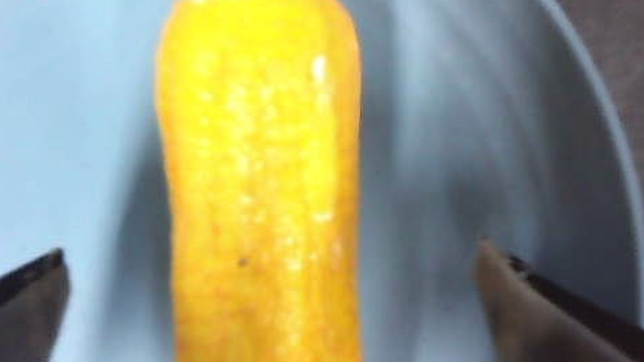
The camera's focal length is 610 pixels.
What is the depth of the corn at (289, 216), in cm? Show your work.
Real size ≈ 3.5 cm
Opposite edges: (172, 219), (356, 215)
Size in the image = √((356 − 172)² + (219 − 215)²) = 184 px
Depth = focal length × real size ÷ size in the image = 610 × 3.5 ÷ 184 = 11.6 cm
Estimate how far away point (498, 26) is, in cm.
13.1
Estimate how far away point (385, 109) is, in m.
0.143
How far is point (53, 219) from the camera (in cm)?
15.1
